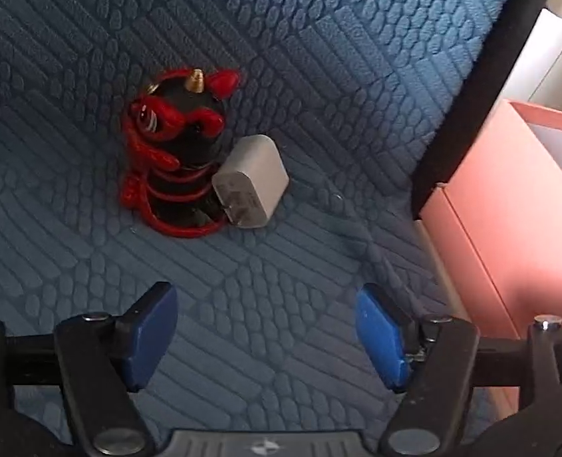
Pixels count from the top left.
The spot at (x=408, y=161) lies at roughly 36.5 cm from the camera.
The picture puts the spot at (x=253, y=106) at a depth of 32.5 cm.
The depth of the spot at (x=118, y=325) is 10.5 cm.
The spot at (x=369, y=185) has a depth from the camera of 37.7 cm.
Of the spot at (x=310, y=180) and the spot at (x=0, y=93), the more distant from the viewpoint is the spot at (x=310, y=180).
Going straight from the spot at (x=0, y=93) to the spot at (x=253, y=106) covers 16.7 cm.
